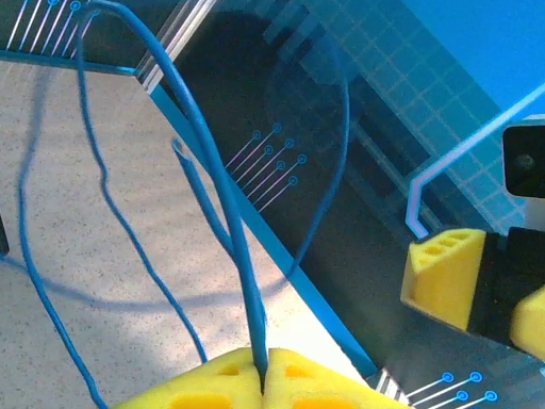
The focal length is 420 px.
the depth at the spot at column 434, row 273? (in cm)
21.1
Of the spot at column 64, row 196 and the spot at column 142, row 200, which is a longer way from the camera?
spot at column 142, row 200
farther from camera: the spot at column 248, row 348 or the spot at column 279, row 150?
spot at column 279, row 150
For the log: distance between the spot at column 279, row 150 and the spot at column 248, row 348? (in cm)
69.0
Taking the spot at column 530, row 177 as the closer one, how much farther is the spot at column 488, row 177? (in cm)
39.4
